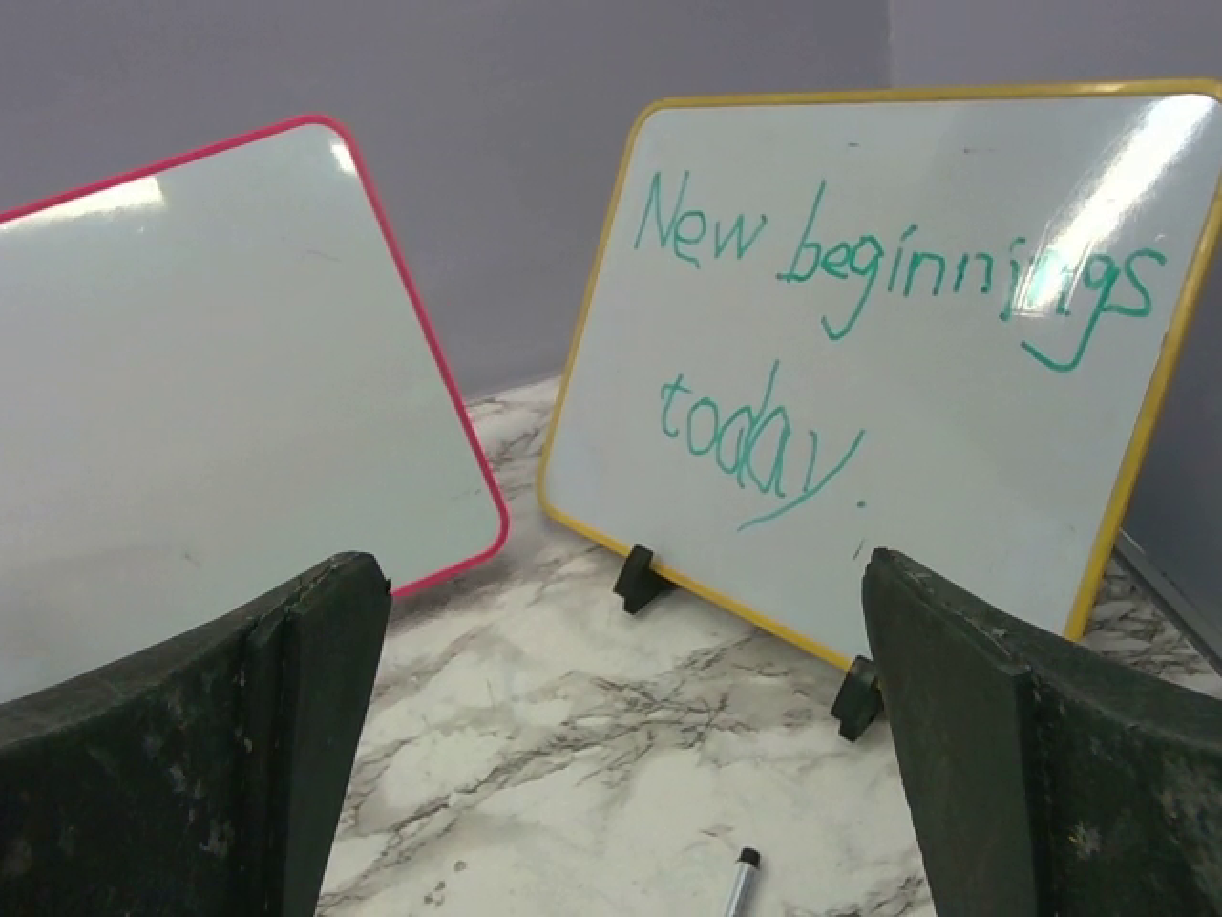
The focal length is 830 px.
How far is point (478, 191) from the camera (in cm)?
66.2
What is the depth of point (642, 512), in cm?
49.8
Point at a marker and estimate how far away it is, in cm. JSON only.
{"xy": [749, 854], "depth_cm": 35.9}
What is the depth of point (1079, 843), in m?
0.076
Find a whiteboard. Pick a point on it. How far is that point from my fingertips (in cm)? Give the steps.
Where the fingertips would meet: pixel (620, 570), depth ≈ 14.9 cm
Whiteboard: pixel (900, 266), depth ≈ 40.0 cm
Forward = object depth - fingertip depth = 40.0 - 14.9 = 25.1 cm
Right of the fingertips ≈ 12.6 cm
Down from the fingertips ≈ -11.5 cm
Total distance = √(forward² + right² + down²) = √(25.1² + 12.6² + (-11.5)²) = 30.3 cm
